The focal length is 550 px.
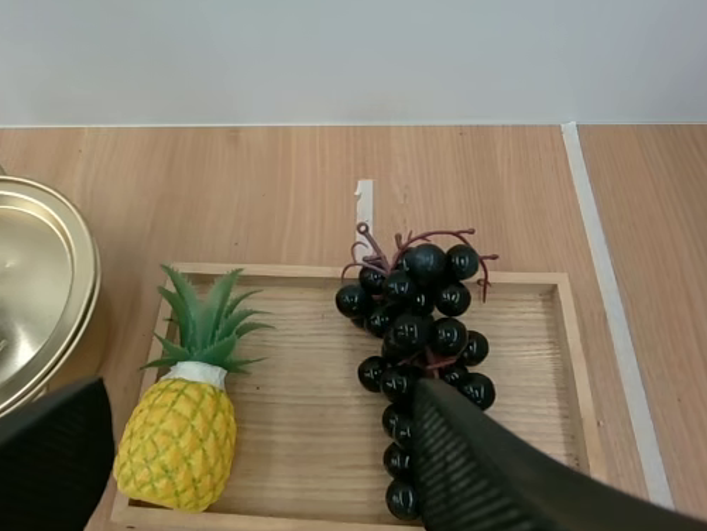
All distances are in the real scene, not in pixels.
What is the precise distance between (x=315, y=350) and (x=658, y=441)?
205 millimetres

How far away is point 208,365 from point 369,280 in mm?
105

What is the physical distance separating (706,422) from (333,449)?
216mm

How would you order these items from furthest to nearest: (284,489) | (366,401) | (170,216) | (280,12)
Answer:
(170,216), (280,12), (366,401), (284,489)

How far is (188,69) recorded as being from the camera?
40.7cm

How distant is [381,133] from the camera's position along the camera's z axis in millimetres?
447

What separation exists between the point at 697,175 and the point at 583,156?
8.1 centimetres

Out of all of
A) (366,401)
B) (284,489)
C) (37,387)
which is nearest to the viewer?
(37,387)

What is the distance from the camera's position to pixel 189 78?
1.359ft

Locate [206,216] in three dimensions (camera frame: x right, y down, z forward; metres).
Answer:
(-0.111, -0.037, 0.411)

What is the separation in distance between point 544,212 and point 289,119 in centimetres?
21.3

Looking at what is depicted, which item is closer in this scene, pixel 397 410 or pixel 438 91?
pixel 397 410

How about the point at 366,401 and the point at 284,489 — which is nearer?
the point at 284,489

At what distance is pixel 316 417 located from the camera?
326mm

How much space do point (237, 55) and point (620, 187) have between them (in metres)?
0.298

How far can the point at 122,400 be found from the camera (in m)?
0.341

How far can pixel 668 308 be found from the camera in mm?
364

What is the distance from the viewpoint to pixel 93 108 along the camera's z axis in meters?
0.444

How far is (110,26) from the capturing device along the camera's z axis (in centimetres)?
37.2

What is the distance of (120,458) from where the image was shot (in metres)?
0.267

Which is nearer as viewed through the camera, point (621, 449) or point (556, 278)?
point (621, 449)

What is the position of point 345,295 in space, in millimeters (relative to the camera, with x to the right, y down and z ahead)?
(-5, 18, 324)

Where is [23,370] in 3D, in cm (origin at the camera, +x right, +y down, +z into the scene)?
(-17.2, 5.5, 27.6)
